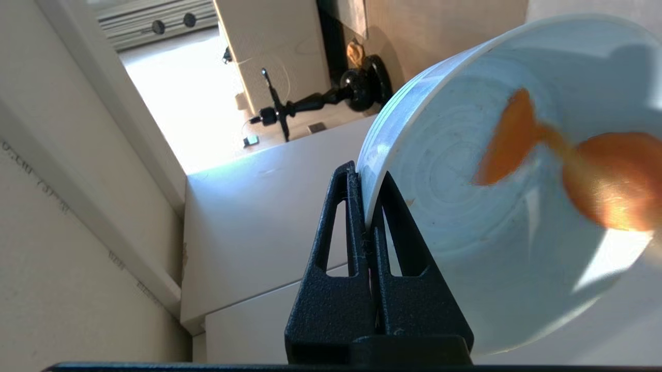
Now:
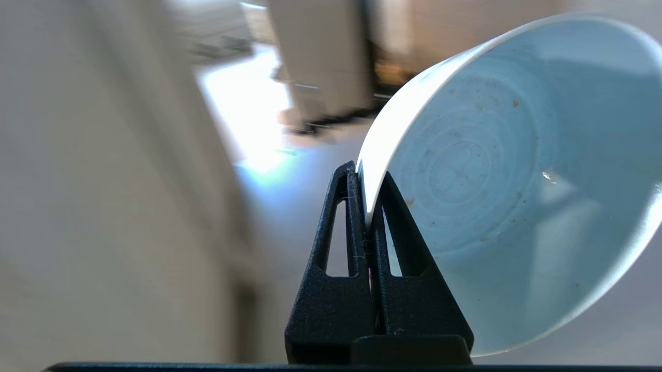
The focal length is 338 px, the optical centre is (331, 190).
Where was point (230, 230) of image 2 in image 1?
[160, 258]
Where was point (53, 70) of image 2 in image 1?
out of view
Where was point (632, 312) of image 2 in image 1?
[574, 348]
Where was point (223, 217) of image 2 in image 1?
[149, 245]
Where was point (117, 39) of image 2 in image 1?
out of view
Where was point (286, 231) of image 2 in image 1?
[225, 253]
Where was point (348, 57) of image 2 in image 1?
[306, 39]
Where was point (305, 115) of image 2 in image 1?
[262, 101]
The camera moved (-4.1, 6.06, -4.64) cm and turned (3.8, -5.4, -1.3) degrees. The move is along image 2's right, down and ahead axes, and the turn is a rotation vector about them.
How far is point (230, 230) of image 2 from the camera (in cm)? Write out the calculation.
In image 1: (160, 258)
Lens distortion: small
Corrected for the turn = (160, 258) rotated by (-3.8, 5.4, 1.3) degrees = (194, 275)
Shift in y = 275 - 230 = 45 px
Pixels from centre = 275 - 190 = 85 px
Depth = (focal length · move down - pixels from centre · move ahead) / shift = (338 · 6.06 - 85 · (-4.64)) / 45 = (2048.28 - (-394.4)) / 45 = 2442.68 / 45 = 54.3 cm
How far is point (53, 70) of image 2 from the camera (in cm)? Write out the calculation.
In image 1: out of view, so can't triangulate
Depth ≈ 25.3 cm
